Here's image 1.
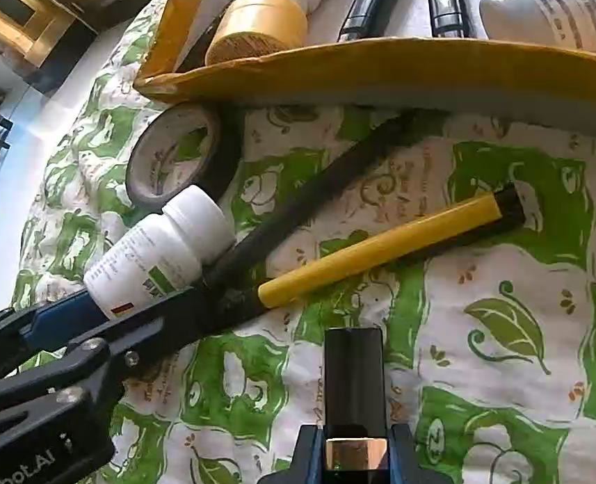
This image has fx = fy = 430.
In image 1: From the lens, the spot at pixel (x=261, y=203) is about 0.170 m away.
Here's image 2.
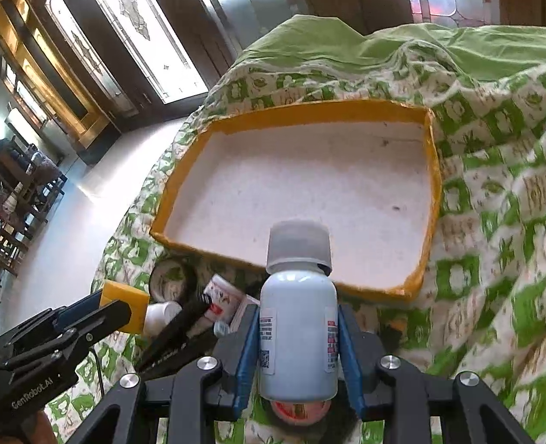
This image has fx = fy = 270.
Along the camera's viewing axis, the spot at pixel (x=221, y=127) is 0.364 m out.
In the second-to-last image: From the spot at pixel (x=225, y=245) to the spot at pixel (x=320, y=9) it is 0.130 m.
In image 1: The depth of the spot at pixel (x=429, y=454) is 0.098 m.
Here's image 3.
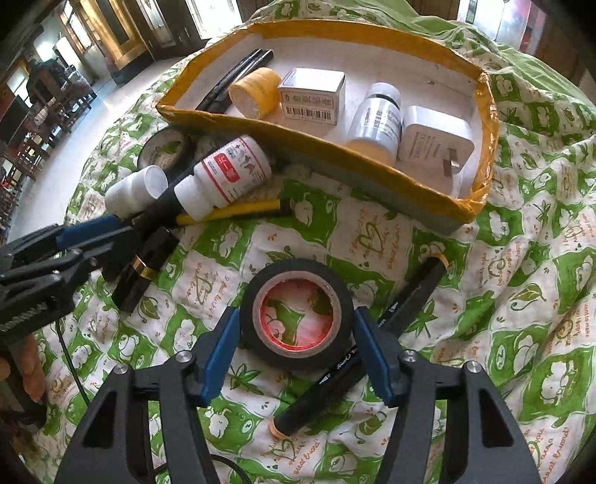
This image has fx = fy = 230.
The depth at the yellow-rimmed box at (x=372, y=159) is 0.104 m.
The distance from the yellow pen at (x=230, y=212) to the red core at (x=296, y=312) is 0.077 m.
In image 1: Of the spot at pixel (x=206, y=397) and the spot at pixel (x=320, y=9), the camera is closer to the spot at pixel (x=206, y=397).
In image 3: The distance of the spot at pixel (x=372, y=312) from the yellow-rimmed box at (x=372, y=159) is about 0.086 m.
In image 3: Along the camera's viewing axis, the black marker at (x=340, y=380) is 0.106 m out.
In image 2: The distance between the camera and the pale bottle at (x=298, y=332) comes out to 0.094 m.
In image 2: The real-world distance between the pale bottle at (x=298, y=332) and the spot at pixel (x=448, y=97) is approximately 0.267 m.
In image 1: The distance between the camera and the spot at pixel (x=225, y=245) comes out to 0.162 m.
